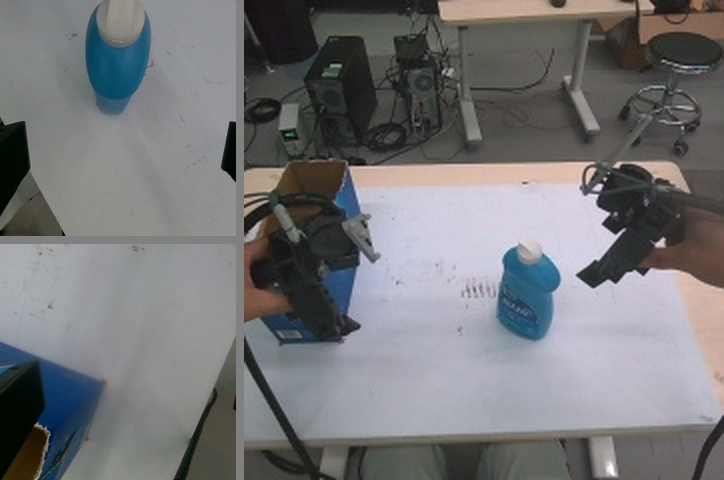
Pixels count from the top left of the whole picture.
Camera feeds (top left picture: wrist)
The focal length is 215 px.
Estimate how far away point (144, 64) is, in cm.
17.1
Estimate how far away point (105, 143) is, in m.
0.322
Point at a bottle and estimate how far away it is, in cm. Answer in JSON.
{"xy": [117, 55], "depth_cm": 15.7}
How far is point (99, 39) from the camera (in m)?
0.155
